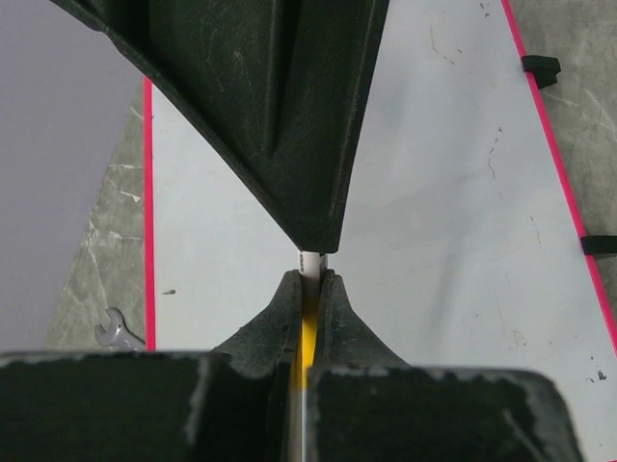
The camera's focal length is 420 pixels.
Let me know whether point 386,267 is farther from the camera than 0.1m. Answer: yes
Need the closer of point 503,116 and point 197,341 to the camera. Answer: point 197,341
Is point 495,199 more distant from the camera than 0.6m? Answer: no
Q: distance between point 495,199 and point 197,341 in meters? Number only. Answer: 0.222
Based on this photo, what's the distance between point 501,72 and point 503,116 in meters? Number only. Answer: 0.041
Camera-wise, point 210,133 or point 140,119, which is closer? Answer: point 210,133
What is the direct line distance between point 140,119 and point 386,267 in meters? Number only. Answer: 0.495
